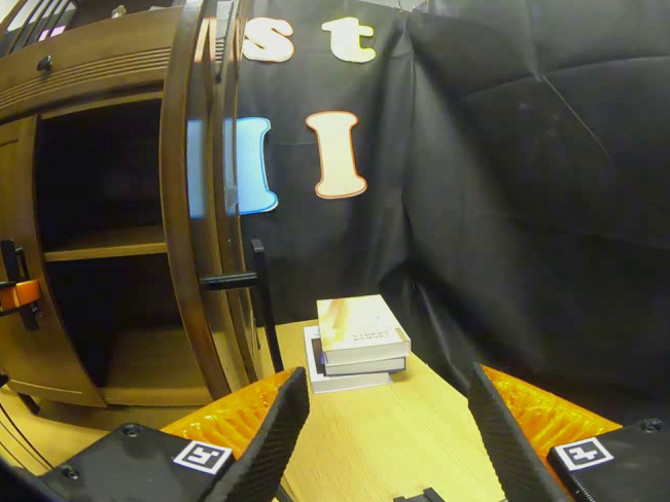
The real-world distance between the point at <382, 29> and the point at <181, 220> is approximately 158.0 centimetres.
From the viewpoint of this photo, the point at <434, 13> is 100.4 centimetres away.
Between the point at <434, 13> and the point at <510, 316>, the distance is 137.5 centimetres.
